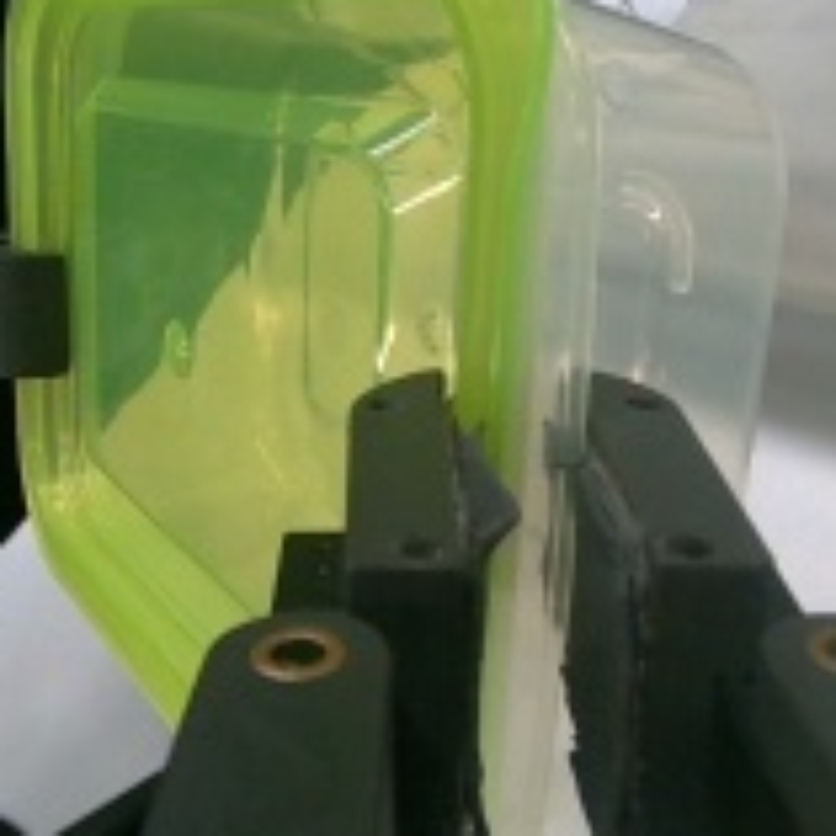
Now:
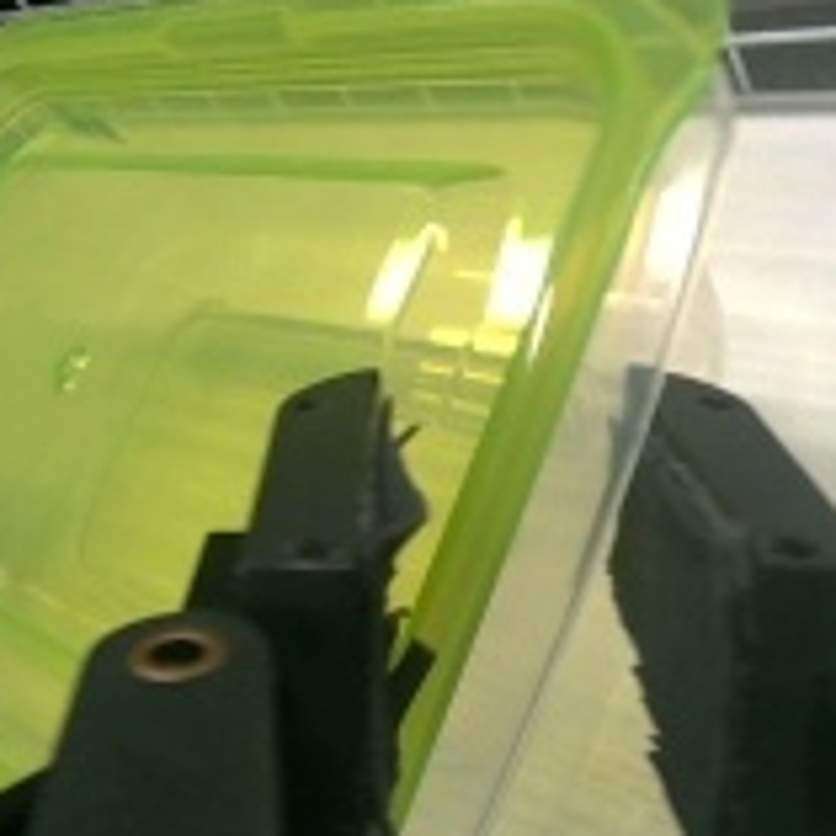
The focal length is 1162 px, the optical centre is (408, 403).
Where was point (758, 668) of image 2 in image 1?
on the gripper
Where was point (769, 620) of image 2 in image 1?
on the gripper
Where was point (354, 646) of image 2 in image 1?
on the gripper
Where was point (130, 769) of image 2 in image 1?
on the gripper
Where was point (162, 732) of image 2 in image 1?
on the gripper
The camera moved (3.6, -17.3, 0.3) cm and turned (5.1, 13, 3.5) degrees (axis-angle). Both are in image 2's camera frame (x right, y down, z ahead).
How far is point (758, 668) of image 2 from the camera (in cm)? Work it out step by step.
Match in image 1: it moves with the camera, so can't triangulate
Depth by eye ~ 7.7 cm
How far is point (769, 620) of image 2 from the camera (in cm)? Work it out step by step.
Match in image 1: it moves with the camera, so can't triangulate
Depth by eye ~ 7.6 cm
